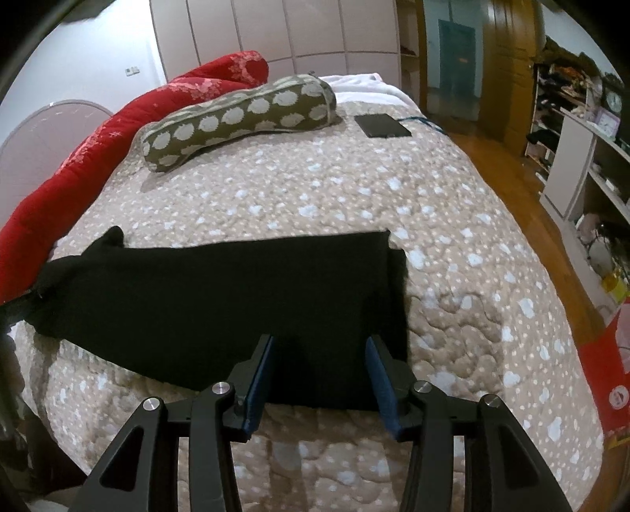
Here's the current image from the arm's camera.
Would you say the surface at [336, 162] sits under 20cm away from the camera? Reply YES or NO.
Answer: NO.
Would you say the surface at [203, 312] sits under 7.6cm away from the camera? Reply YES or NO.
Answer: NO.
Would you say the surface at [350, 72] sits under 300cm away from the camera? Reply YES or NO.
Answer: YES.
